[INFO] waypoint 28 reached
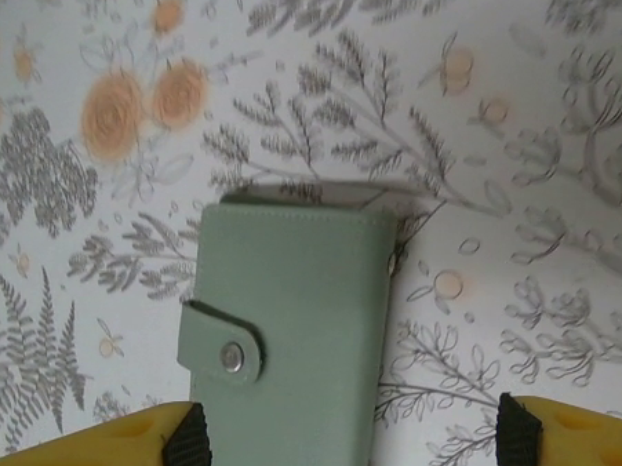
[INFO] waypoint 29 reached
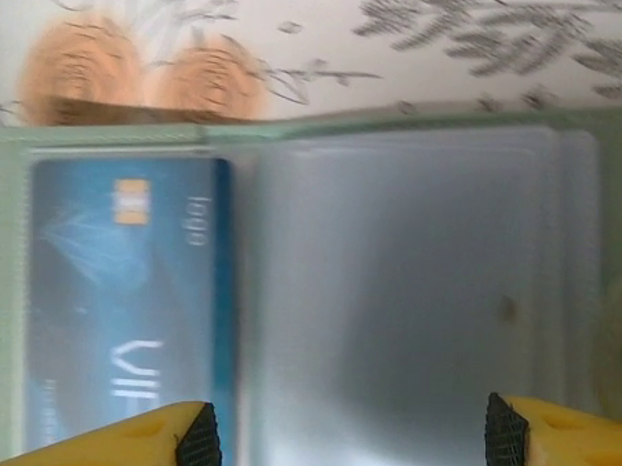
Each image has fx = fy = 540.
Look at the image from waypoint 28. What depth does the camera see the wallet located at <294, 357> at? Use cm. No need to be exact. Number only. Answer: 17
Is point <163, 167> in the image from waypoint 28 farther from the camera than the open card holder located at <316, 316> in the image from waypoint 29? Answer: Yes
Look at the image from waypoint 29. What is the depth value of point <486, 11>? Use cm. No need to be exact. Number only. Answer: 11
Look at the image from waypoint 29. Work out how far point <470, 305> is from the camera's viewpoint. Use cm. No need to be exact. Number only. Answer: 11
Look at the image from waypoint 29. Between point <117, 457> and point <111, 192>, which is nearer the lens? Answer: point <117, 457>
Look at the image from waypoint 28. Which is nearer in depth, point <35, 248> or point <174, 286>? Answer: point <174, 286>
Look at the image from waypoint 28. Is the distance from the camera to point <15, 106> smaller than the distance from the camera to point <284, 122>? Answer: No
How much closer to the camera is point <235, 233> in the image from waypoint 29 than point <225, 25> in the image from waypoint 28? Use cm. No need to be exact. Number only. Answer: 9
